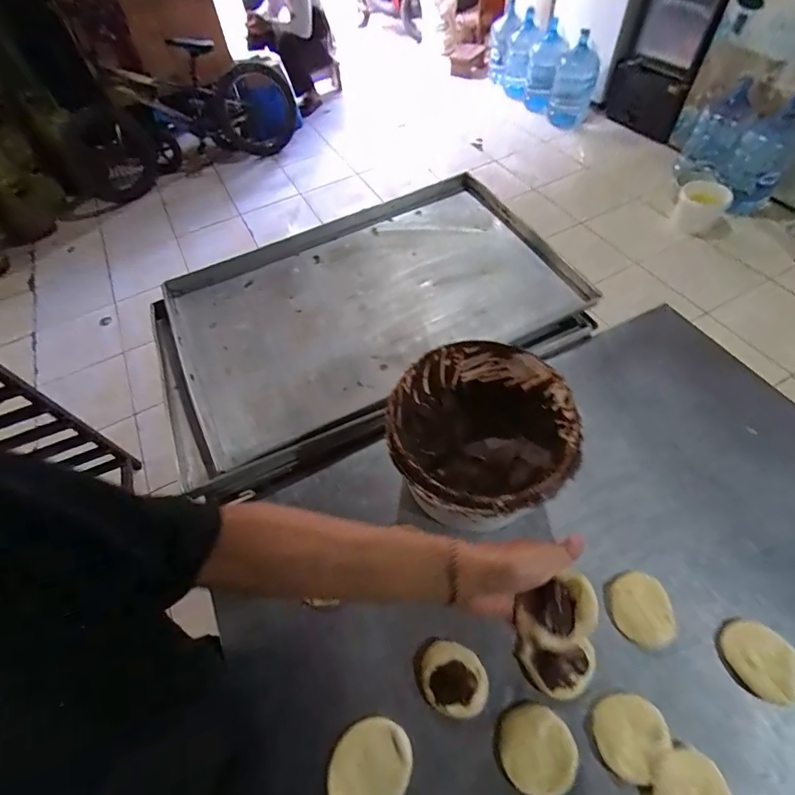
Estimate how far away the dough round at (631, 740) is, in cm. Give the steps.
Opposite edges: (632, 693), (632, 785)
True size ≈ 9.8 cm
Apparent size = 785 − 693 = 92 px
Focal length ≈ 410 px
Depth = focal length × true size / apparent size = 410 × 9.8 / 92 = 43.7 cm
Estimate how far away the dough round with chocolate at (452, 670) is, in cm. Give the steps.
Opposite edges: (454, 641), (454, 719)
True size ≈ 8.8 cm
Apparent size = 719 − 641 = 78 px
Depth = focal length × true size / apparent size = 410 × 8.8 / 78 = 46.3 cm
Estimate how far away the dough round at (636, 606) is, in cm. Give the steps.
Opposite edges: (641, 572), (641, 648)
True size ≈ 9.3 cm
Apparent size = 648 − 572 = 76 px
Depth = focal length × true size / apparent size = 410 × 9.3 / 76 = 50.2 cm
